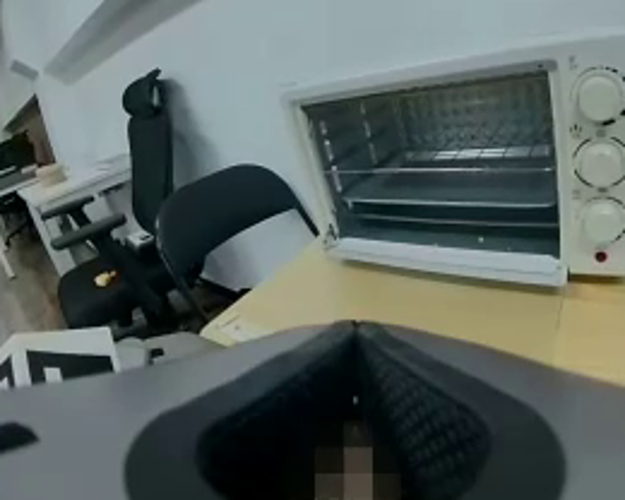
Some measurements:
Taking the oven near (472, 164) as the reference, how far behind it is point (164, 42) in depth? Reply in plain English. From the camera, point (164, 42) is more distant than the oven near (472, 164) by 688 millimeters.
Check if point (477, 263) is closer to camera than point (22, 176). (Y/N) Y
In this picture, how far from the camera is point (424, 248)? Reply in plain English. From the viewpoint of this photo, point (424, 248) is 478 millimeters away.
